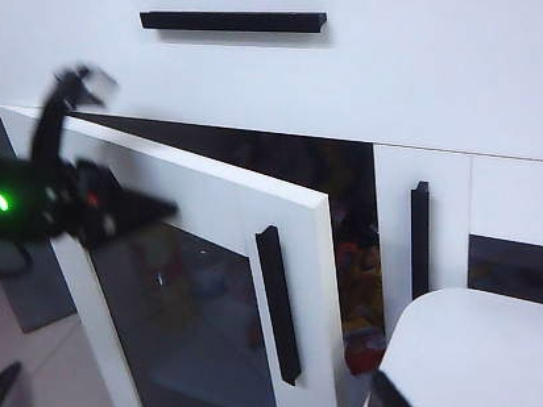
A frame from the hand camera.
How far would the fingers have to move in a straight line to touch the black drawer handle at (182, 21) (centimeters)? -> 37.4 cm.
